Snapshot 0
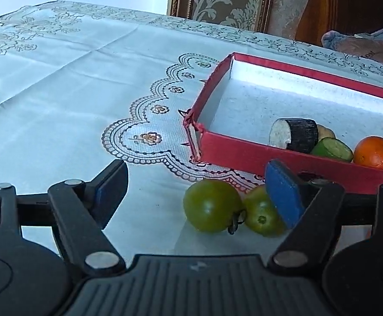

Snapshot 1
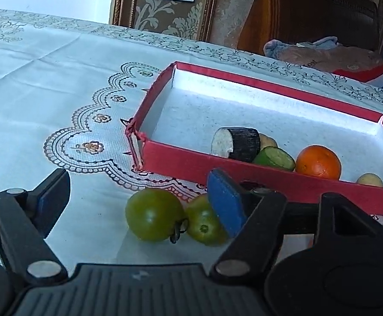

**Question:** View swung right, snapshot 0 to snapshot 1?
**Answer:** Yes

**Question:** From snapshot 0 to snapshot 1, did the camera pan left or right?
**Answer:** Right

